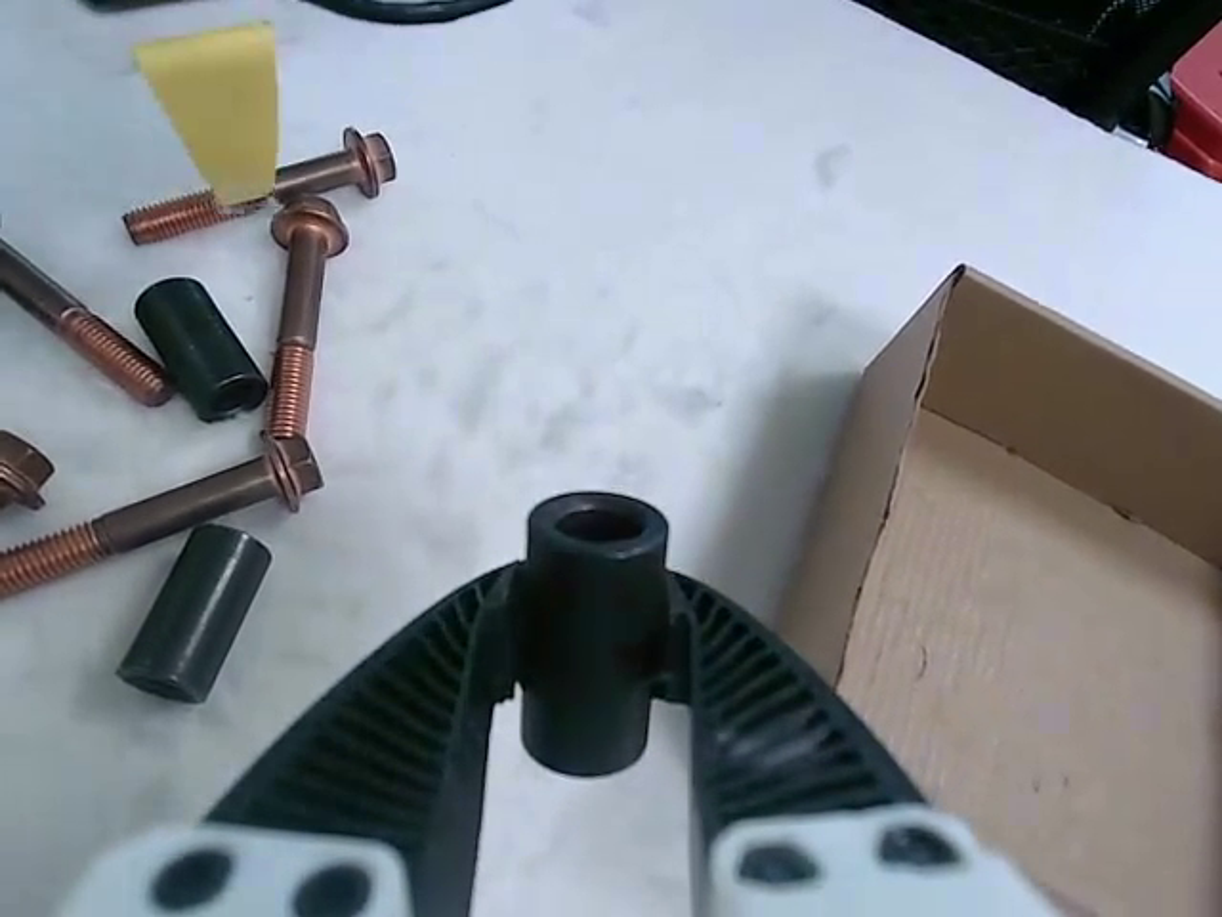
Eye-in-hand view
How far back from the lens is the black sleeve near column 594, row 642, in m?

roughly 0.116 meters

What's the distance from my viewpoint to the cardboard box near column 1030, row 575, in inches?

roughly 9.9 inches

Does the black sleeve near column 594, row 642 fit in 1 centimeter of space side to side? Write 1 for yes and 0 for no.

0

